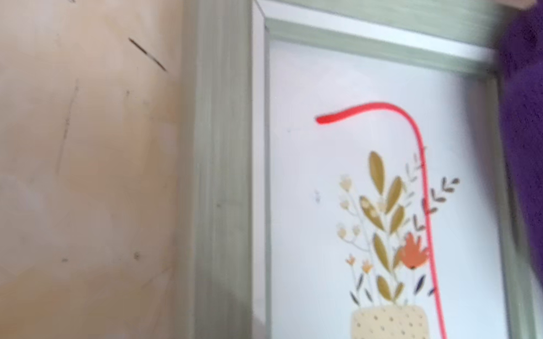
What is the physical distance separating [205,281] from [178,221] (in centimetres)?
2.0

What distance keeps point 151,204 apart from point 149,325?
1.21 inches

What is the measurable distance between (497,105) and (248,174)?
104 millimetres

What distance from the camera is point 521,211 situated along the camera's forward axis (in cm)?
14.3

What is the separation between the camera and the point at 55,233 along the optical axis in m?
0.089

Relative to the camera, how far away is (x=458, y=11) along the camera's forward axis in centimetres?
14.0

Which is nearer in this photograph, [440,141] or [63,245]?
[63,245]

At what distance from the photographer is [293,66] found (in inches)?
4.71

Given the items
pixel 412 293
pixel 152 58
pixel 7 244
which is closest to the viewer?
pixel 7 244

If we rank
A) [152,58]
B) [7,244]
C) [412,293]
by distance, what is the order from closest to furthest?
[7,244], [152,58], [412,293]

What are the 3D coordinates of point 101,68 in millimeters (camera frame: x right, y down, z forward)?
(-48, -27, 99)

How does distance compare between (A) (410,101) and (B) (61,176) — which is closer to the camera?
(B) (61,176)

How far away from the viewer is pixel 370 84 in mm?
131

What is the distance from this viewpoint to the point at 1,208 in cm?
8.4

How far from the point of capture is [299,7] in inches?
4.49

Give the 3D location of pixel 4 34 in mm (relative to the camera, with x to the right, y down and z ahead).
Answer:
(-71, -34, 89)

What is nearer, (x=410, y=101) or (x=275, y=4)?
(x=275, y=4)

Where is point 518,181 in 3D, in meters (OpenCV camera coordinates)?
(0.075, 0.004, 0.128)

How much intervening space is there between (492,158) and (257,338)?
4.23 inches

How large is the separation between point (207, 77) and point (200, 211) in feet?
0.111

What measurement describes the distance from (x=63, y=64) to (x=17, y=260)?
50 mm

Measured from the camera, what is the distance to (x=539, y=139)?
0.396 ft

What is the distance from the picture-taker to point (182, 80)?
10.6cm
